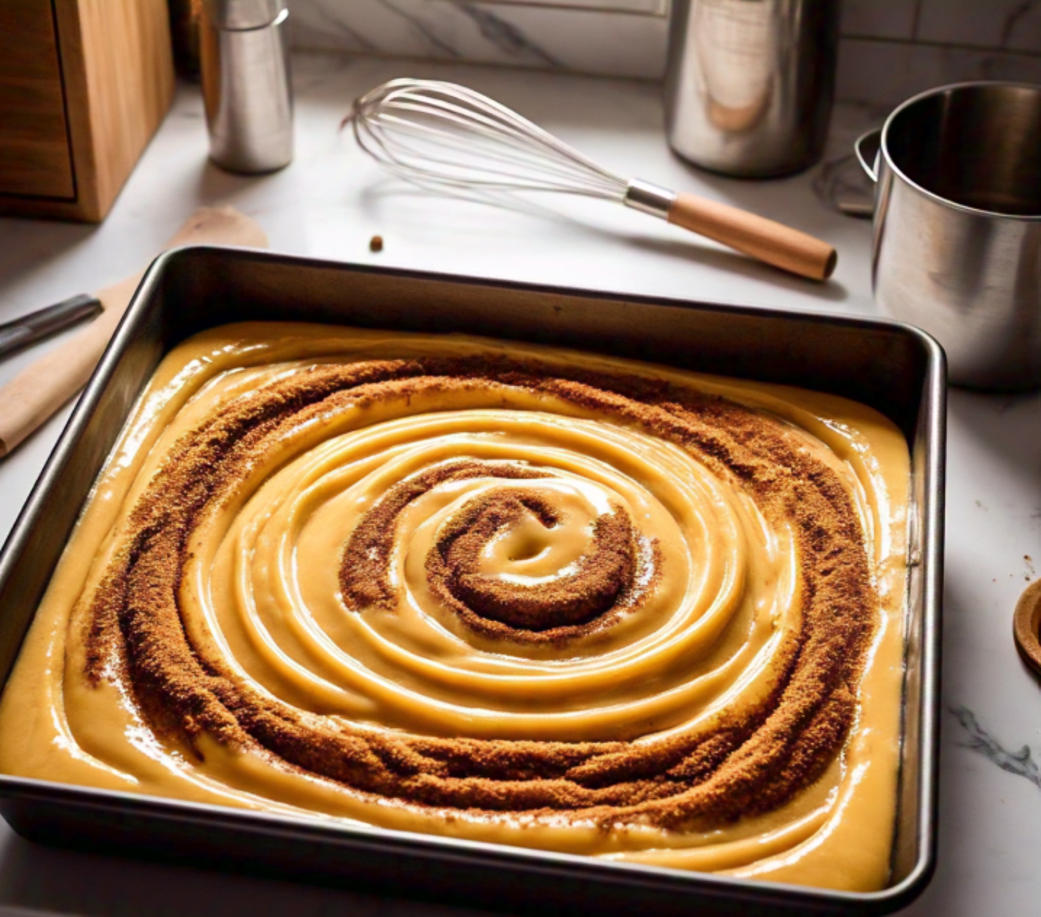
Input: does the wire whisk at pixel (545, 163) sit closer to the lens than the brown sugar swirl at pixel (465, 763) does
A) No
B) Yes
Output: A
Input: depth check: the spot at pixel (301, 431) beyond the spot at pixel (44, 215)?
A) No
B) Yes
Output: A
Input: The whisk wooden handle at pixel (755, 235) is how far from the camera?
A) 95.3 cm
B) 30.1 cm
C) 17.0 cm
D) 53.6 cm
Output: A
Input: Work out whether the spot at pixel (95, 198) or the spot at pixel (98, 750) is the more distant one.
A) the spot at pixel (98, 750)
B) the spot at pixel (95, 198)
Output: B
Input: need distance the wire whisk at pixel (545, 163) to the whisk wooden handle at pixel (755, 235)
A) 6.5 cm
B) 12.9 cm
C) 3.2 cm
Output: B
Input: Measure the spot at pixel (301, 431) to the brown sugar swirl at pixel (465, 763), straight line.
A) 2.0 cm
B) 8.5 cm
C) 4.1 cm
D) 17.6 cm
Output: D
